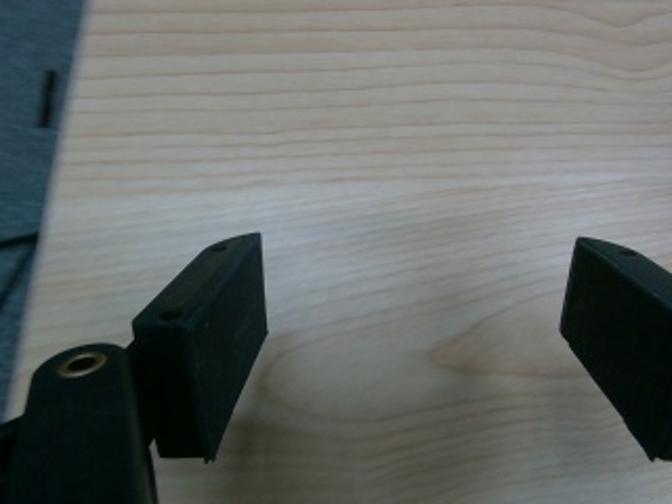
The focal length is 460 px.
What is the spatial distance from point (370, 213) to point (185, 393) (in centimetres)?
7.7

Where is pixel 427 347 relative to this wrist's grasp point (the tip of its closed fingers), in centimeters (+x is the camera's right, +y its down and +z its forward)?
(0.5, 1.7, 0.4)

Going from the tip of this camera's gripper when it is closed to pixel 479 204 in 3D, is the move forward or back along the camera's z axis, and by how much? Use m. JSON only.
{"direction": "forward", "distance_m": 0.022}

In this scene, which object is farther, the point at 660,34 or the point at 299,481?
the point at 660,34

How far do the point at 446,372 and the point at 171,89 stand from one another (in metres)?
0.122

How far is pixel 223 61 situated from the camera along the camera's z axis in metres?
0.157

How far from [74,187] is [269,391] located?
3.19 inches

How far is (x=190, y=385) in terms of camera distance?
71mm

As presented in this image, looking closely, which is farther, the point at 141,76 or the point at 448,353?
the point at 141,76

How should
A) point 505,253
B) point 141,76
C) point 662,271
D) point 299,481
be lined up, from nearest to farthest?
point 662,271 → point 299,481 → point 505,253 → point 141,76

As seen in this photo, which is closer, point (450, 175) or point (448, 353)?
point (448, 353)

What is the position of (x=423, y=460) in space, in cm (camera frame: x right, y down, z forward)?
(2.0, 4.9, 10.5)

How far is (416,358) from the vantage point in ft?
0.377

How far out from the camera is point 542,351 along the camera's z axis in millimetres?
116

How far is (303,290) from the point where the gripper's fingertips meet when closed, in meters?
0.029

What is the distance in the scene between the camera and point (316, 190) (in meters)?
0.136

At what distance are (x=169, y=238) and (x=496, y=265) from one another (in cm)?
9.1

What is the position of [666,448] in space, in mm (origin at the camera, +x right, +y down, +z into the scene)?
(54, 32, 69)

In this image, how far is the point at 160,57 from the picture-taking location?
15.7 cm

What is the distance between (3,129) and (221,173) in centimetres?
105.1

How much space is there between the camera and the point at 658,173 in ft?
0.464

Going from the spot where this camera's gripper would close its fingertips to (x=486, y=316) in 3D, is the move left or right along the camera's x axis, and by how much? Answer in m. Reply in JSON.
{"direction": "right", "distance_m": 0.021}

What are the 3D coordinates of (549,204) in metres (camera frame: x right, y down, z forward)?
(0.066, -0.015, 0.135)

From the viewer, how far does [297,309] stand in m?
0.120

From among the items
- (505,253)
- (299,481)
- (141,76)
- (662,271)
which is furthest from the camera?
(141,76)

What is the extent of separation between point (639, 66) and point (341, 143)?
0.121 m

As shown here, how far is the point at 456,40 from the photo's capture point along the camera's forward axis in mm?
165
